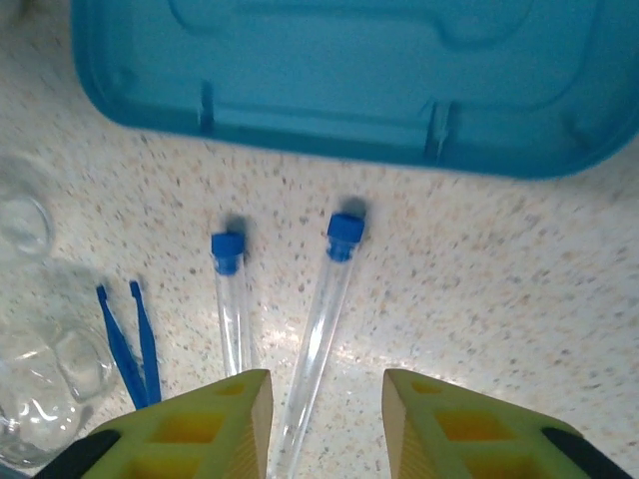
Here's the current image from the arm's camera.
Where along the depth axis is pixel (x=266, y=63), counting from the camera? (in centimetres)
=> 17.3 centimetres
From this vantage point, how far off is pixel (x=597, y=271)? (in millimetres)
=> 156 millimetres
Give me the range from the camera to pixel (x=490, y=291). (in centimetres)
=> 16.9 centimetres
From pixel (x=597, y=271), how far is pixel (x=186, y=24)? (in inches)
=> 8.3 inches
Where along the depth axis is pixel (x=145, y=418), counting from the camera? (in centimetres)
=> 6.7 centimetres
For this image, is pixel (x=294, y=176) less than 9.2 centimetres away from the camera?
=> no
